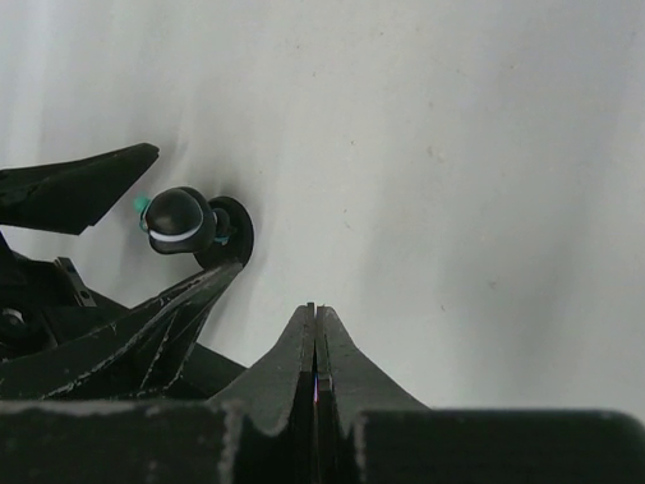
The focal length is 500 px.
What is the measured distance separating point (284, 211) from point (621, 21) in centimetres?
16.8

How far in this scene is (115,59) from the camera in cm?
34.1

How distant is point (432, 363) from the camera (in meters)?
0.224

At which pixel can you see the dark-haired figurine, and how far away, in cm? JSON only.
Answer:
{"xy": [178, 217], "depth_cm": 23.7}

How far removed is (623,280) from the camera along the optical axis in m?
0.186

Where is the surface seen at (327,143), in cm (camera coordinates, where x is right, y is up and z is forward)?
(0.3, 4.9, 25.3)

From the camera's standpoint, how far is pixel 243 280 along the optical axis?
28.3 cm

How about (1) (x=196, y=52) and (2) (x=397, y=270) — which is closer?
(2) (x=397, y=270)

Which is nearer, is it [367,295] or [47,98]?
[367,295]

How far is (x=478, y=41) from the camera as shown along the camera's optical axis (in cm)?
21.4

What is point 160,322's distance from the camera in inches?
9.38

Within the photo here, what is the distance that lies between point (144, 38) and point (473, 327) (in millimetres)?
270

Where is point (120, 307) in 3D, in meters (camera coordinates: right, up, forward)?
(-0.138, -0.045, 0.339)

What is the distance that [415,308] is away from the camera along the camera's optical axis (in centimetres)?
22.9

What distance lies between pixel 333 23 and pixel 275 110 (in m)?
0.053

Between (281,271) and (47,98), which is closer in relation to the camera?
(281,271)

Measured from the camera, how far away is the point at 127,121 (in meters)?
0.335

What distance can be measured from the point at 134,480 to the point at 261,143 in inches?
10.06
